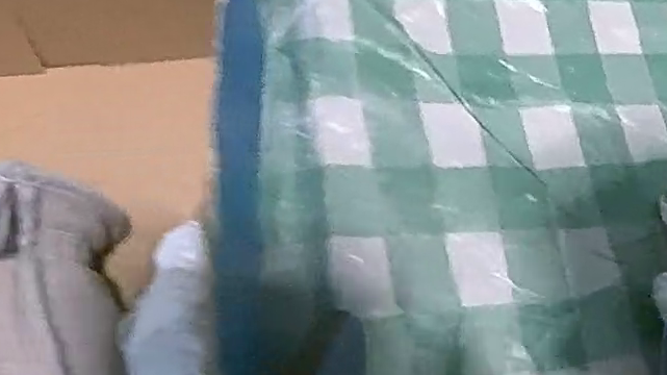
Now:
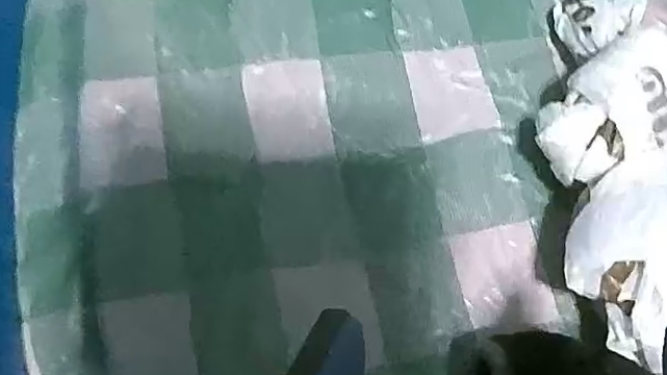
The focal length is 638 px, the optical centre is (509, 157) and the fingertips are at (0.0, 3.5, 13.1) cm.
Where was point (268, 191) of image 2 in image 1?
[468, 326]
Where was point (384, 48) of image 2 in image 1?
[544, 225]
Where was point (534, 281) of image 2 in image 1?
out of view
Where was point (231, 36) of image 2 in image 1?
[436, 210]
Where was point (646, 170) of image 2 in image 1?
out of view
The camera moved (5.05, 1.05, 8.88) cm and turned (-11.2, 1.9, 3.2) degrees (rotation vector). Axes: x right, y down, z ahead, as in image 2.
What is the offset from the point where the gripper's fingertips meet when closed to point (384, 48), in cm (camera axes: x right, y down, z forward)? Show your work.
In image 1: (544, 225)
Lens distortion: small
Corrected for the turn = (544, 225) rotated by (11.2, -1.9, -3.2) degrees = (523, 98)
Disparity in x = 523 - 384 = 139 px
Pixels from centre = 523 - 509 = 14 px
Depth = (focal length * move right - pixels from centre * move ahead) / disparity = (638 * 5.05 - 14 * 8.88) / 139 = (3221.9 - 124.32) / 139 = 3097.58 / 139 = 22.3 cm
Right of the camera: about -4.5 cm
Down from the camera: about -3.9 cm
From the fingertips = (right, down, depth) - fingertips = (-4.5, -3.9, 22.3) - (0.0, 3.5, 13.1) = (-4.5, -7.4, 9.2) cm
Between the fingers? no
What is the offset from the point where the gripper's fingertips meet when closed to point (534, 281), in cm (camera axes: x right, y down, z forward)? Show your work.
In image 1: out of view, so can't triangulate
Estimated depth: about 20.8 cm
Right of the camera = (x - centre x) * depth / focal length = (534 - 509) * 20.8 / 638 = 0.8 cm
Down from the camera = (y - centre y) * depth / focal length = (281 - 157) * 20.8 / 638 = 4.0 cm
From the fingertips = (right, down, depth) - fingertips = (0.8, 4.0, 20.8) - (0.0, 3.5, 13.1) = (0.8, 0.5, 7.7) cm
Between the fingers? no
